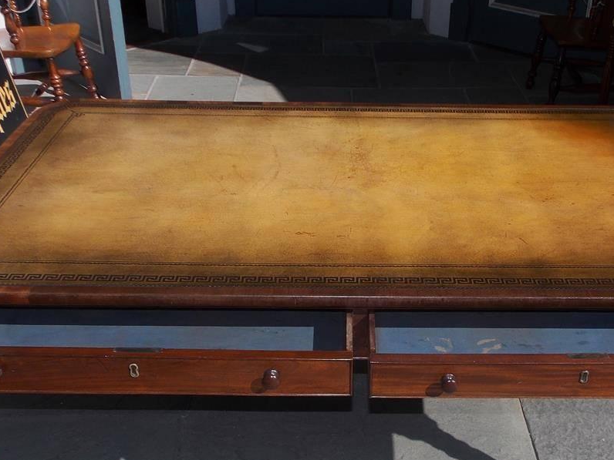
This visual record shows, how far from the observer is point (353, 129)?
2580mm

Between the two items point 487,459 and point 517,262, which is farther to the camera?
point 487,459

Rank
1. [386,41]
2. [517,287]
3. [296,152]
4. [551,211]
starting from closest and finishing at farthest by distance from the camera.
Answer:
[517,287], [551,211], [296,152], [386,41]

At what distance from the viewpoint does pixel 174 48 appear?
22.1 feet

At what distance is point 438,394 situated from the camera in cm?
178

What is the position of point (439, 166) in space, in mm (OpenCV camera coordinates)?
(377, -180, 2322)

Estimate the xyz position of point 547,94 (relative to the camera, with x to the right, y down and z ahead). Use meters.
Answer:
(1.68, -0.94, 5.70)

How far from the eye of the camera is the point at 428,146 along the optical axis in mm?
2458

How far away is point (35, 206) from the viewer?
83.5 inches

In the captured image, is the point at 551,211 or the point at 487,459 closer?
the point at 551,211

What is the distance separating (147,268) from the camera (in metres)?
1.83

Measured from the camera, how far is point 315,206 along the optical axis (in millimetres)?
2102

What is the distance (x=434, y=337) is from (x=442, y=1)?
219 inches

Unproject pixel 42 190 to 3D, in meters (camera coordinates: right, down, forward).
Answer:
(-0.69, -0.10, 2.20)

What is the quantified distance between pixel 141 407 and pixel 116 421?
105mm

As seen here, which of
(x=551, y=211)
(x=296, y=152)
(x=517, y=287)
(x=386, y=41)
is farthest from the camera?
(x=386, y=41)

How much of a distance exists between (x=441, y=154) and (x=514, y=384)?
0.86 meters

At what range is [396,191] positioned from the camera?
2.17m

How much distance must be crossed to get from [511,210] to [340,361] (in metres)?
0.65

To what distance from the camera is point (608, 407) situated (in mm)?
2866

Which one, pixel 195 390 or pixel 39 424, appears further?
pixel 39 424

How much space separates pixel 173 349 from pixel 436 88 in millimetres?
4360

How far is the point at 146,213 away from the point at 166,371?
1.50ft
